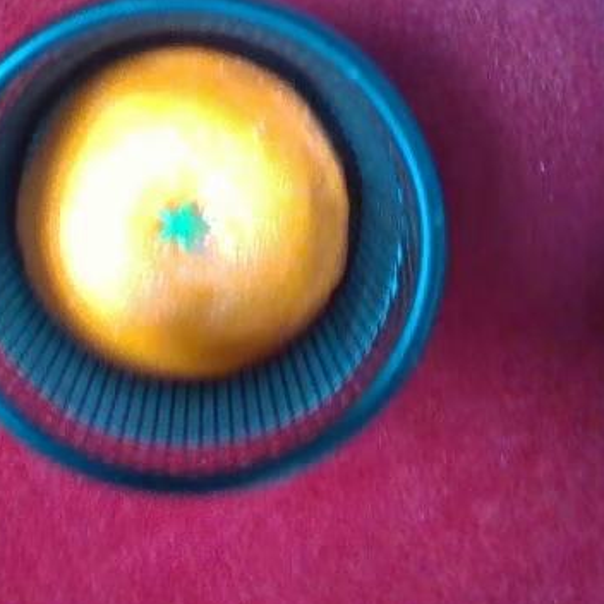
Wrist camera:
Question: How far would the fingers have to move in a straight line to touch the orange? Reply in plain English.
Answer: The orange is located 3.8 in from the end effector's fingertips.

